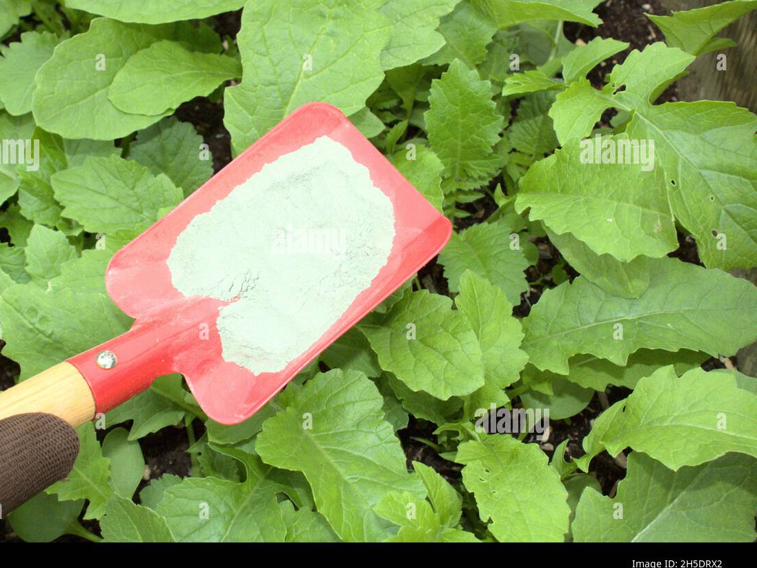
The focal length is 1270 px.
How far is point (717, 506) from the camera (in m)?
0.461
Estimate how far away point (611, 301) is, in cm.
49.1
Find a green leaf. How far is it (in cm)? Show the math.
Position in the image: (340, 451)
Edges: (306, 384), (385, 535)
Size in the image = √((385 - 306)² + (535 - 384)²) = 170 px
Real size ≈ 6.1 cm
Distance = focal length × real size / size in the image = 1270 × 6.1 / 170 = 45.6 cm
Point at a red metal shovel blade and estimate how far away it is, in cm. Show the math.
Position in the image: (200, 315)
Edges: (146, 350), (397, 170)
Size in the image = √((397 - 146)² + (350 - 170)²) = 309 px
Real size ≈ 11.2 cm
Distance = focal length × real size / size in the image = 1270 × 11.2 / 309 = 46.0 cm
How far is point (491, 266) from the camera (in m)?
0.507
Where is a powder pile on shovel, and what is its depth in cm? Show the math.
Position in the image: (286, 253)
Edges: (218, 330), (363, 167)
Size in the image = √((363 - 218)² + (330 - 167)²) = 218 px
Real size ≈ 8.0 cm
Distance = focal length × real size / size in the image = 1270 × 8.0 / 218 = 46.6 cm
